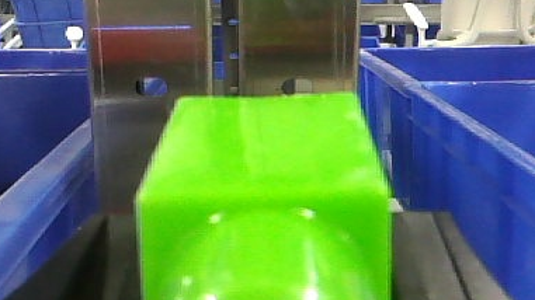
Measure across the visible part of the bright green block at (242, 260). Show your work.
Physical size ≈ 3.1 cm
Endpoints: (141, 260), (391, 260)
Size in the image = 391 - 141 = 250 px
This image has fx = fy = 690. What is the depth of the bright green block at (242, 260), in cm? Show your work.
Depth = focal length * physical size / size in the image = 690 * 3.1 / 250 = 8.6 cm
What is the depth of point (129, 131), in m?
0.264
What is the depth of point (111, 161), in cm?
26.6
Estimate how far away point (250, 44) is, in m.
0.267
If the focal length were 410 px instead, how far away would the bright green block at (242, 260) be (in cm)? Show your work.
Depth = focal length * physical size / size in the image = 410 * 3.1 / 250 = 5.1 cm
